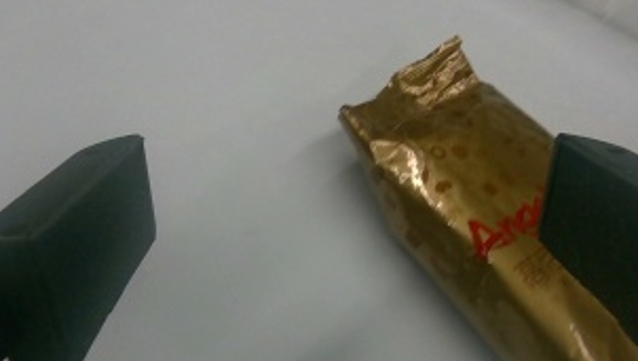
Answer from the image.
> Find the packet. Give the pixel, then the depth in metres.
[459, 224], 0.152 meters
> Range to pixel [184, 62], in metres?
0.230 meters
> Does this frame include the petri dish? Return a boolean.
false
